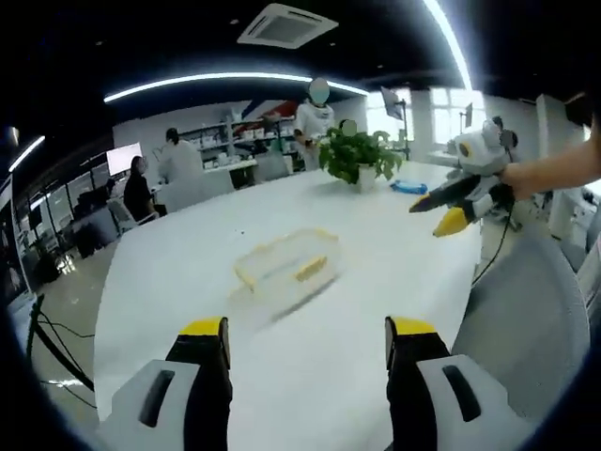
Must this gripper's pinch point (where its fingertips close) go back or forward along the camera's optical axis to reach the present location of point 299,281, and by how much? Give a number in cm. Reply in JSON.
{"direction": "forward", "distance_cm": 16.2}

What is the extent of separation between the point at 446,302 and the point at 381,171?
0.720 metres

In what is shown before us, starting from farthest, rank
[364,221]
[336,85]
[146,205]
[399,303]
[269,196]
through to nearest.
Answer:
1. [336,85]
2. [146,205]
3. [269,196]
4. [364,221]
5. [399,303]

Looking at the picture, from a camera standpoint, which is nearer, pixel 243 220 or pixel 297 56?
pixel 243 220

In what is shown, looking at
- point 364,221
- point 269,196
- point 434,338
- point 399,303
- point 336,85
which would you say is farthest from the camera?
point 336,85

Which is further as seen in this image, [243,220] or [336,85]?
[336,85]

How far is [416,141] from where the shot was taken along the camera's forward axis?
406.1cm

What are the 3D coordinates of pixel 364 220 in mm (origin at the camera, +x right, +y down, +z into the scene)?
(177, -16, 589)

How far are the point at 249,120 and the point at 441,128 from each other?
4.908 metres

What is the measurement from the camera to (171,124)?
11.583ft

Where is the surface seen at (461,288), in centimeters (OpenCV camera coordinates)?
(29.1, 11.9, 27.7)

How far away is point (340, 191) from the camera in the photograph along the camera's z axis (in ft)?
2.991

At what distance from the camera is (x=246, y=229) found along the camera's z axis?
61.1 centimetres

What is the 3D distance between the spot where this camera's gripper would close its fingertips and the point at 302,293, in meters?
0.218

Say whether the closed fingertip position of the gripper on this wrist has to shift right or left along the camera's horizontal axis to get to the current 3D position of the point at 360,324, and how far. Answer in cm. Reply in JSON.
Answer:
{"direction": "right", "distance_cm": 8.1}

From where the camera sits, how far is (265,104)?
4.996 metres

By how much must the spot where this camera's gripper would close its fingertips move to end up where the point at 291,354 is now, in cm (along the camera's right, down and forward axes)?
(-1.8, 12.1, 10.1)

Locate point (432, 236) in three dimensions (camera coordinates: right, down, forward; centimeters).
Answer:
(33.7, 2.9, 45.9)

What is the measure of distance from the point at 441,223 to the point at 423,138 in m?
5.031

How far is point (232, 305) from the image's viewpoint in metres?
0.315

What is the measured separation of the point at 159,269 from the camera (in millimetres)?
426

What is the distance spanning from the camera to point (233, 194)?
1079mm

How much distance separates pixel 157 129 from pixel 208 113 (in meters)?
1.412

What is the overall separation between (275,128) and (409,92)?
3.550m

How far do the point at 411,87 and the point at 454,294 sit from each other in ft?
17.929

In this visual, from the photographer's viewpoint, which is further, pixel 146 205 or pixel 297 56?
pixel 297 56

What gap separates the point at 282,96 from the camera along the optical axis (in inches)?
194.16
